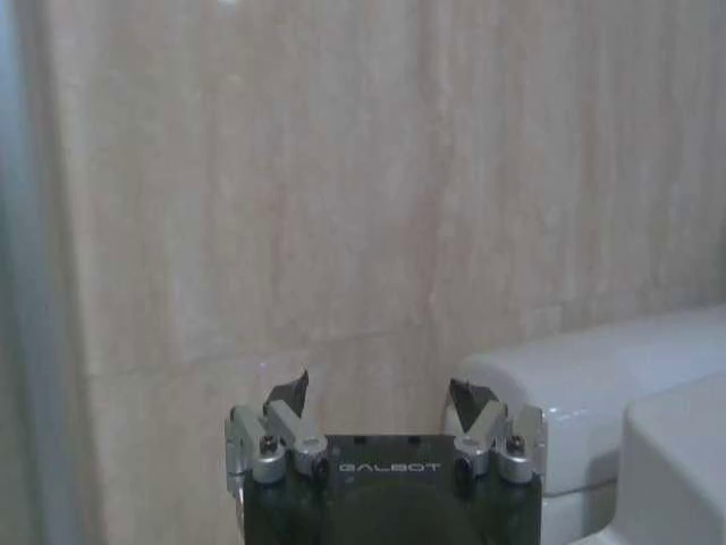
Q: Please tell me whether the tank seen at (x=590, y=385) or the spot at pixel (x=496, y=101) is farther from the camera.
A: the spot at pixel (x=496, y=101)
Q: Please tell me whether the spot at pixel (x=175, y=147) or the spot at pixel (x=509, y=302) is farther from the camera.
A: the spot at pixel (x=509, y=302)
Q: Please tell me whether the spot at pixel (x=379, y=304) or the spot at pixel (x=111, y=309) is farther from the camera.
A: the spot at pixel (x=379, y=304)
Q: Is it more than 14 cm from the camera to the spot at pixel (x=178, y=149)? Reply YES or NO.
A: YES
